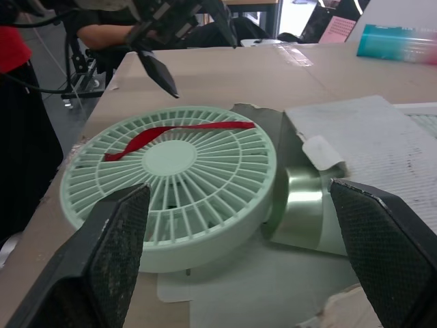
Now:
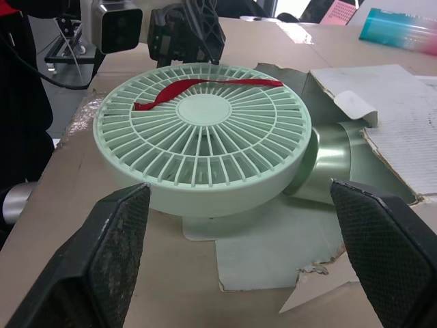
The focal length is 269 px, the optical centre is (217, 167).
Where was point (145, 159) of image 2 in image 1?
hidden
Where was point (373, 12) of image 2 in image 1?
[368, 28]
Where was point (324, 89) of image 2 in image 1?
[297, 132]
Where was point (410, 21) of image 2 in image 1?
[407, 34]
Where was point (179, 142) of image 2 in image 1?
hidden
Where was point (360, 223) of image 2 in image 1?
on the gripper
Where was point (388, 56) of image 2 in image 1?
[388, 71]
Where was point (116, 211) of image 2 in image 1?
on the gripper
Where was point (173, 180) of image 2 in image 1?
hidden
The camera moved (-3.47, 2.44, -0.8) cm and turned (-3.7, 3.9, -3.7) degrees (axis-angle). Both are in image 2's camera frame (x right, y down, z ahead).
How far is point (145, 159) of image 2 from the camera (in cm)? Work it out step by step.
In image 1: hidden, so can't triangulate
Depth by eye ≈ 14.4 cm
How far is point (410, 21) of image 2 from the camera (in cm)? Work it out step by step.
In image 1: (407, 34)
Lens distortion: small
With the camera's turn undone = (407, 34) rotated by (3.7, -3.9, 3.7) degrees = (395, 30)
Shift in x = 395 − 410 = -15 px
Pixels from centre = 395 − 217 = 178 px
Depth = (focal length × move right − pixels from centre × move ahead) / shift = (269 × (-3.47) − 178 × (-0.8)) / (-15) = (-933.43 − (-142.4)) / (-15) = -791.03 / (-15) = 52.7 cm
